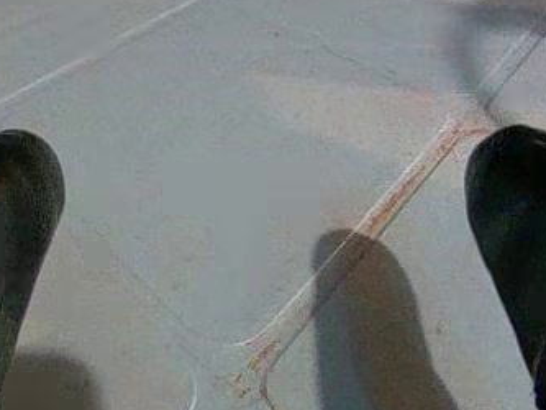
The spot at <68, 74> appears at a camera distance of 8 inches.
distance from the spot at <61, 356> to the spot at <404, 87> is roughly 5 inches
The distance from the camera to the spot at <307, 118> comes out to 8 inches.
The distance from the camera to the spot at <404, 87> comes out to 8 inches.
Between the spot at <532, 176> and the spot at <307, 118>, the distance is 4 inches.
